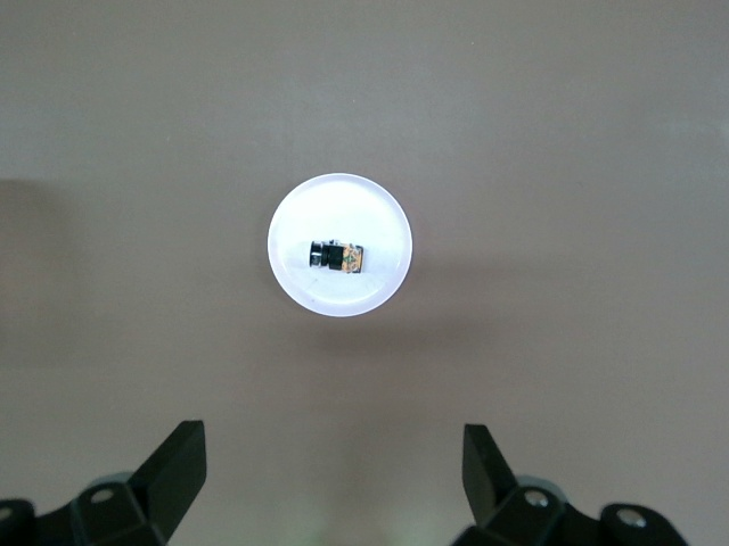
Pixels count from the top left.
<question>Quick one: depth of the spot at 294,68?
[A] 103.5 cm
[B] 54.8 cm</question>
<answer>[B] 54.8 cm</answer>
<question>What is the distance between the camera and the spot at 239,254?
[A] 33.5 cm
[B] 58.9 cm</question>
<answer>[B] 58.9 cm</answer>
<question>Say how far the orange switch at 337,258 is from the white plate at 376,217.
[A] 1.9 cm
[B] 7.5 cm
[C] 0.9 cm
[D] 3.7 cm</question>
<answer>[B] 7.5 cm</answer>
